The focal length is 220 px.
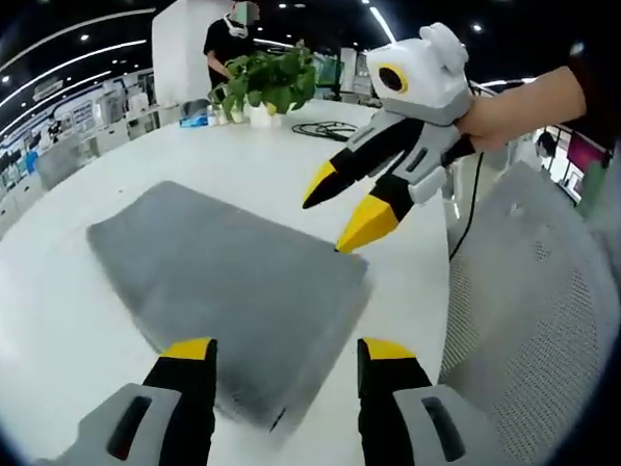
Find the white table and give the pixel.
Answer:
(65,300)

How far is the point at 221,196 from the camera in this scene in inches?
12.56

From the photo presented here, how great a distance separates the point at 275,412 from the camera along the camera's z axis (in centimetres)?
11.5

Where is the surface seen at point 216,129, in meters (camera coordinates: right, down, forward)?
(-0.326, -0.373, 0.674)

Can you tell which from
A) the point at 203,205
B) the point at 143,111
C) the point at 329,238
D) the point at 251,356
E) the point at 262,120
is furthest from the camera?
the point at 143,111

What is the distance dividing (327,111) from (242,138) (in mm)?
647

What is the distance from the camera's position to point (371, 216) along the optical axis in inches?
5.89

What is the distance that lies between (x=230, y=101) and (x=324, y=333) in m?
0.704

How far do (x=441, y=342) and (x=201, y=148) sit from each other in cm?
63.4

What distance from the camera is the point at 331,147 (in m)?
0.537

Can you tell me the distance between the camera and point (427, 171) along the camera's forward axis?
0.137 m

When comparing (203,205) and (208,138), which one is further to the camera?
(208,138)

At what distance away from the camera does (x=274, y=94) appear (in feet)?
1.838

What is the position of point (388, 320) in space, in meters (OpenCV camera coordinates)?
(0.072, 0.079, 0.180)

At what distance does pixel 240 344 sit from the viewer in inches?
5.99

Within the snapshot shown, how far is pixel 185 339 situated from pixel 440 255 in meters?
0.302

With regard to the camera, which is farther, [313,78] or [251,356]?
[313,78]

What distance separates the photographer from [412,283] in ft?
0.709
